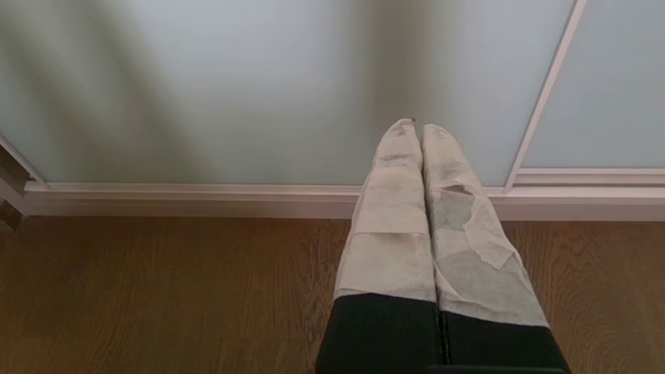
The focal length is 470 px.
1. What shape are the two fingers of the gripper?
They are long and taper towards narrow, rounded tips.
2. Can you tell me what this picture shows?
A gripper with two fingers wrapped in whitish tape points at pale frosted panels in light frames, above a brown wood-look floor.
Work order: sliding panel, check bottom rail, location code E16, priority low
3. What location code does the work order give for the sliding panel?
E16
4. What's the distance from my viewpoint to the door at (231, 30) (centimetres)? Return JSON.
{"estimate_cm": 57.9}
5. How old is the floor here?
The photo can't tell me that.
